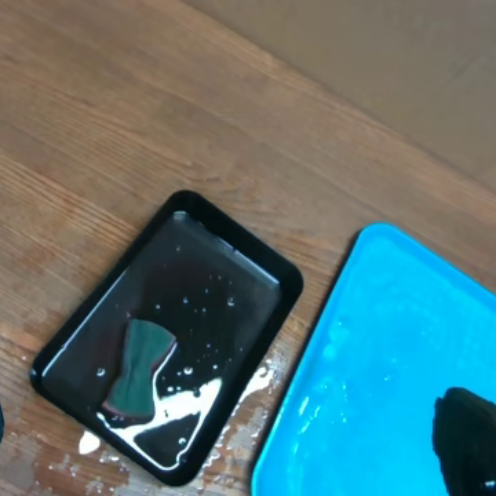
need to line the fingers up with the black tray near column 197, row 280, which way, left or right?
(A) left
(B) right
A

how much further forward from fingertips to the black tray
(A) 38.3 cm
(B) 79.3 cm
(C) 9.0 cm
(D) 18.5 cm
A

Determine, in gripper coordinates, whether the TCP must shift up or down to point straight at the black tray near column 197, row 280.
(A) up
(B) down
B

